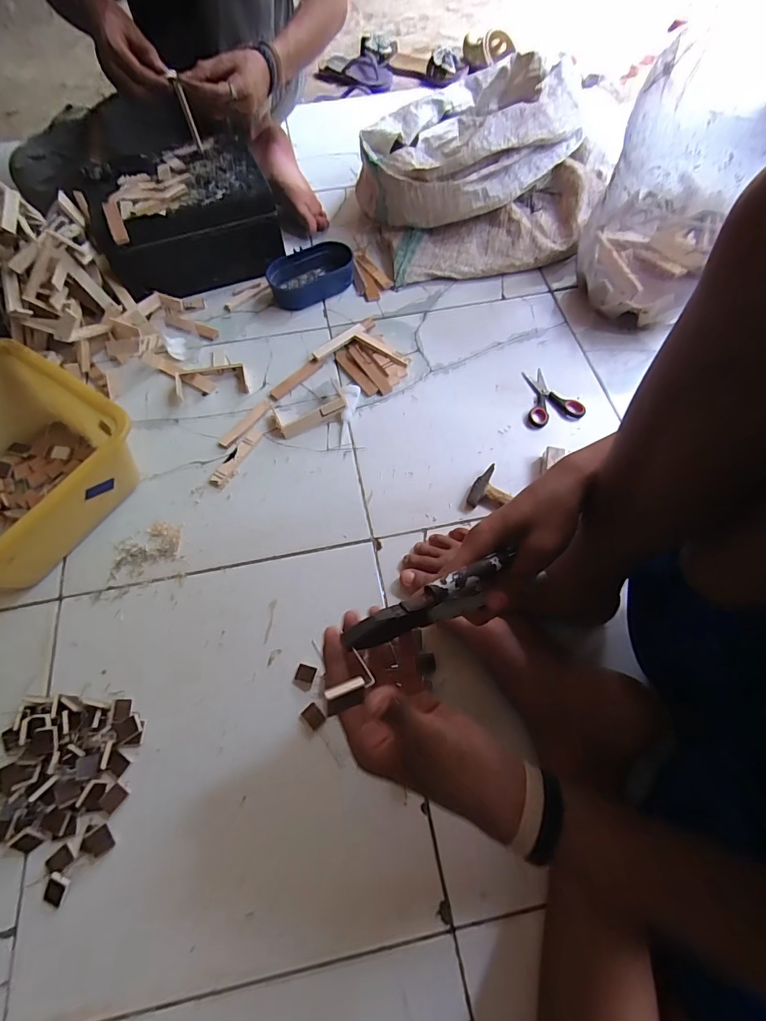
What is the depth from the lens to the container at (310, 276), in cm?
77.1
